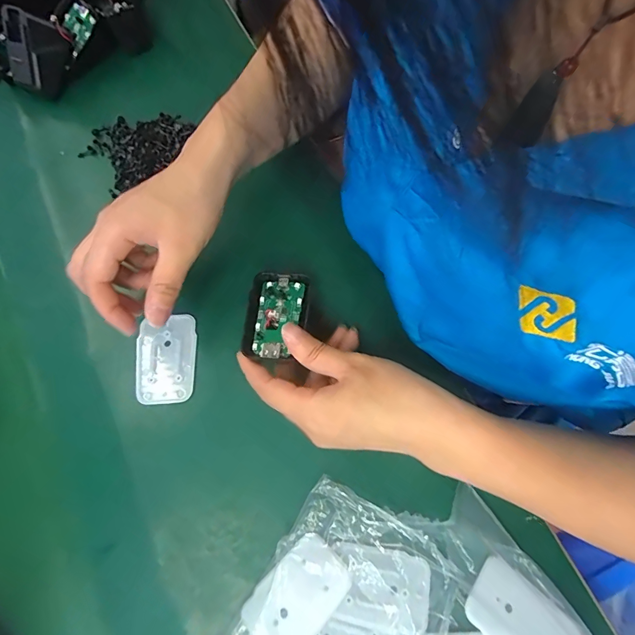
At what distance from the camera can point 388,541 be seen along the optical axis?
0.846 ft

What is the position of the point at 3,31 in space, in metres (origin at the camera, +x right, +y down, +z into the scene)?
(-0.291, -0.265, 0.352)

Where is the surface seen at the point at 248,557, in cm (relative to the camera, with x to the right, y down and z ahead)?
(-4.6, 16.2, 25.6)

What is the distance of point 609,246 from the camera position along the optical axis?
0.448 feet

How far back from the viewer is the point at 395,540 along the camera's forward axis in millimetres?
257

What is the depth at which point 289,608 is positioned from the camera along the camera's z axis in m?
0.244

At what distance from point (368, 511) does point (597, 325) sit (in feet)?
0.604

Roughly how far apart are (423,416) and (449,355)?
0.072 metres

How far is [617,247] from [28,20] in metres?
0.482

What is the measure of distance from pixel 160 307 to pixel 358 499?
0.187m

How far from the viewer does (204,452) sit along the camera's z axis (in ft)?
0.910

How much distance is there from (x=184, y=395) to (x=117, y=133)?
0.861 ft

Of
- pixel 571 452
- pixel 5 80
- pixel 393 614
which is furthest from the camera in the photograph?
pixel 5 80

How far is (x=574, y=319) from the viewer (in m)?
0.163

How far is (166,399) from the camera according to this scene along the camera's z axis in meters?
0.289

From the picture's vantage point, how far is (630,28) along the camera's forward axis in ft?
0.383

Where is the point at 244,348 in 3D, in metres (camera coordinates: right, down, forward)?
(-0.050, 0.021, 0.262)

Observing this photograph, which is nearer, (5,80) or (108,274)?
(108,274)

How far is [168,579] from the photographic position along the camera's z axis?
0.828 feet

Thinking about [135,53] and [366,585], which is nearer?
[366,585]

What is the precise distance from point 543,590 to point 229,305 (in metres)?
0.298

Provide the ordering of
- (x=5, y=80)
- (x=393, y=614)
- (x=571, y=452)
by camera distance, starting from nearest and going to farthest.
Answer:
1. (x=571, y=452)
2. (x=393, y=614)
3. (x=5, y=80)

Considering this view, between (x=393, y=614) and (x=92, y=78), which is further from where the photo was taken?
(x=92, y=78)
